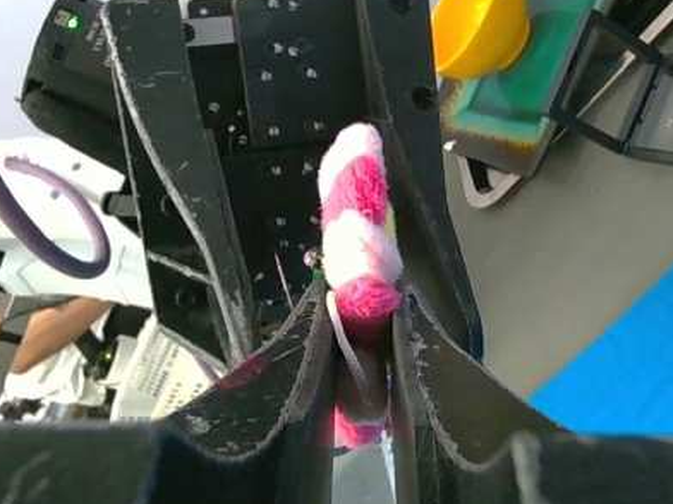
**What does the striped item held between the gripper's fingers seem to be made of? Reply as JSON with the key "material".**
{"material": "soft, fuzzy fabric"}

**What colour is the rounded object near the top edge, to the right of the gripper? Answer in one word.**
Yellow

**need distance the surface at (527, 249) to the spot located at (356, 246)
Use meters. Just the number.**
0.388

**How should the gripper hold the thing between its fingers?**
Gently, without crushing it

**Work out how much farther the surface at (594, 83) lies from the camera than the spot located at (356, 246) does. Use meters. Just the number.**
0.334

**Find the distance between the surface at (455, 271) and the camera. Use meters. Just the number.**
0.170

